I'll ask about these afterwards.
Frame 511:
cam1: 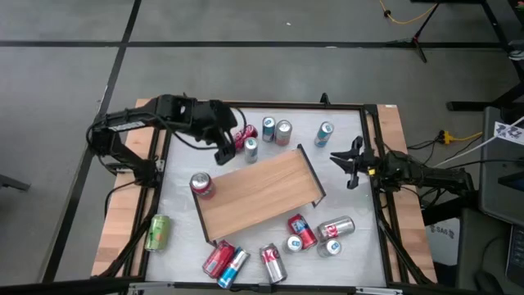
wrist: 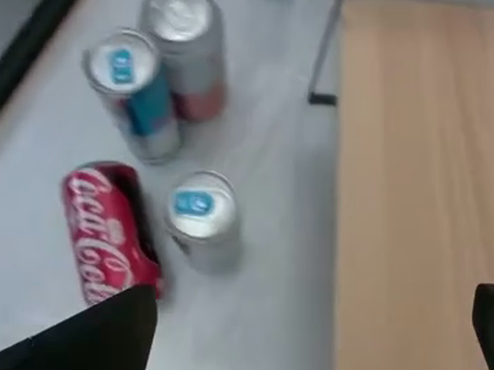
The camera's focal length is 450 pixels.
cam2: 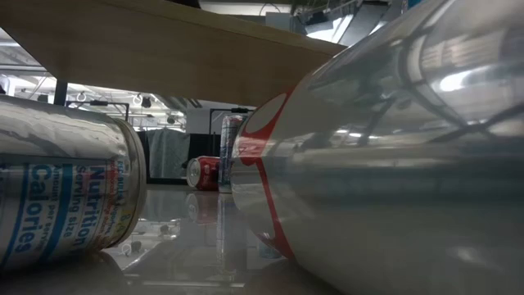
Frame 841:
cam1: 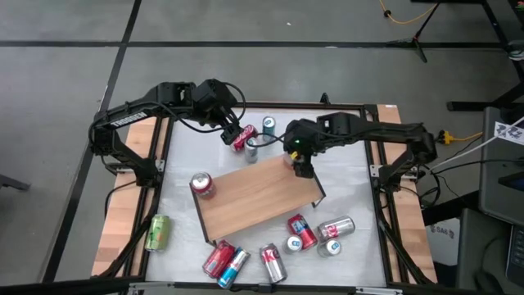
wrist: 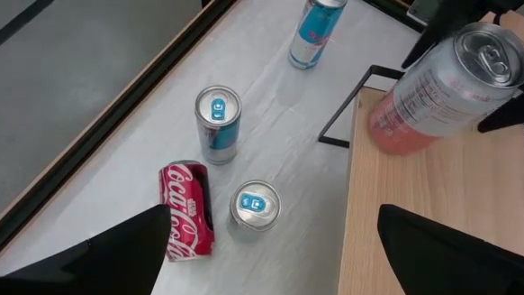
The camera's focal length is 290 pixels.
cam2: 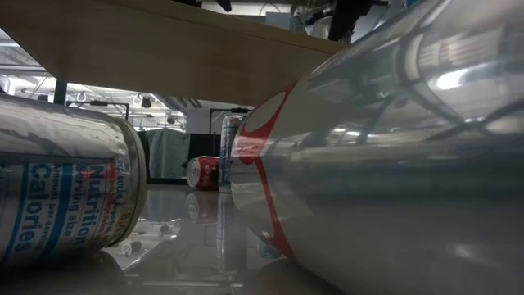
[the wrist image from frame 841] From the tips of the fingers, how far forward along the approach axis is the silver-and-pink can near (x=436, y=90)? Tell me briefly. About 0.123 m, forward only.
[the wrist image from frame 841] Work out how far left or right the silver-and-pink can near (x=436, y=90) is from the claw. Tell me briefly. 0.131 m to the right, roughly.
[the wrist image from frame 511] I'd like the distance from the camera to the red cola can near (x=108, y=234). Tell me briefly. It's roughly 0.342 m from the lens.
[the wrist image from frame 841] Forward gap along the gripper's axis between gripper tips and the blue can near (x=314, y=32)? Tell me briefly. 0.369 m more.
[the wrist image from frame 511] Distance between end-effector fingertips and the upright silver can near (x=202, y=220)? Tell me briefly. Something like 0.181 m.
